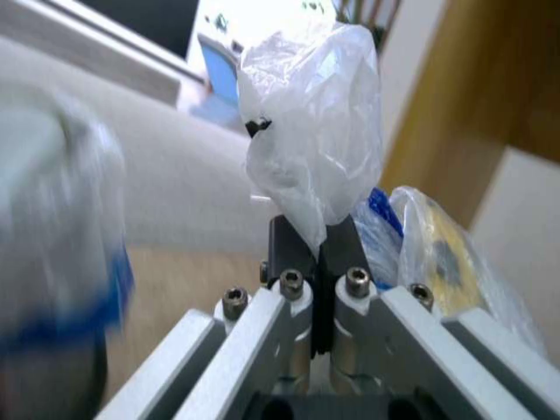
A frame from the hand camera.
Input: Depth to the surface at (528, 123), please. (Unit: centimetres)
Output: That's 57.2 centimetres.
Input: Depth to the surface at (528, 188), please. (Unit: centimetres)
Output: That's 76.9 centimetres.
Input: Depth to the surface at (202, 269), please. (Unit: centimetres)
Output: That's 87.4 centimetres.
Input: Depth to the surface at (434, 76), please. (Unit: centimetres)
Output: That's 36.0 centimetres.
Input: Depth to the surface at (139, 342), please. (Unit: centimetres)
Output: That's 57.2 centimetres.
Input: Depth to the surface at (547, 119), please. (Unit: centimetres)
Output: That's 55.0 centimetres.
